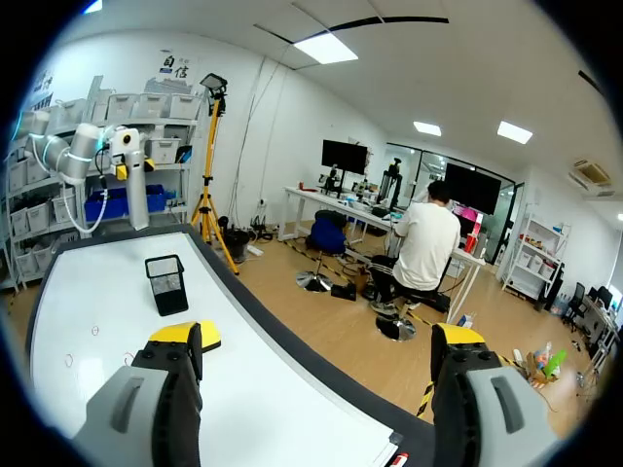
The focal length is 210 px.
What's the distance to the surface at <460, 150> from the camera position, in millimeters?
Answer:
4130 mm
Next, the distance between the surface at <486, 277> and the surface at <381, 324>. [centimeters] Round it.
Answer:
332 cm
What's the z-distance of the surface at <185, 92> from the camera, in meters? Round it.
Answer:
1.34 m
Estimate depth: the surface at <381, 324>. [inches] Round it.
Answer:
61 in
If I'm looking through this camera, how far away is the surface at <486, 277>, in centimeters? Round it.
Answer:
309 cm
